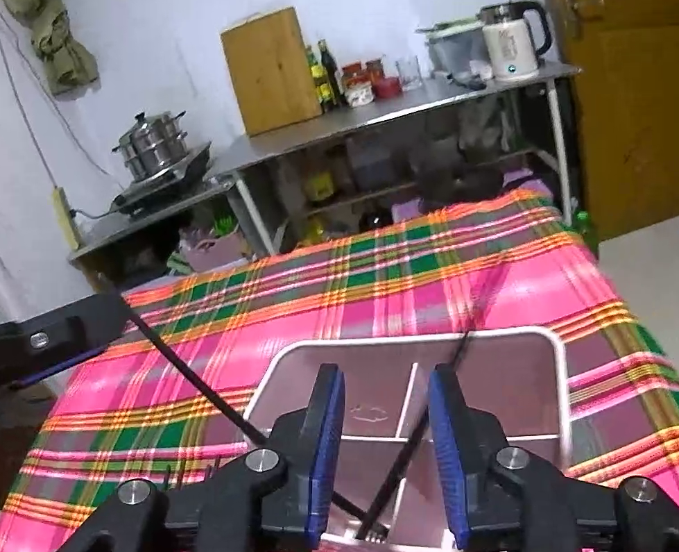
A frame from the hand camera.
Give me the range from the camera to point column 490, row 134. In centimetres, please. It's 140.9 centimetres away.
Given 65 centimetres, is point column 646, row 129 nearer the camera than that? nope
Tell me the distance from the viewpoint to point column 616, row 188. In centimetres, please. It's about 130.8 centimetres away.
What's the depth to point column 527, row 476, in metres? Roughly 0.071 metres from the viewpoint.
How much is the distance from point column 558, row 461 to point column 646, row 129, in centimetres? About 156.9 centimetres apart.
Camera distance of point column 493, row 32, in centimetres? Its depth is about 101.8 centimetres.
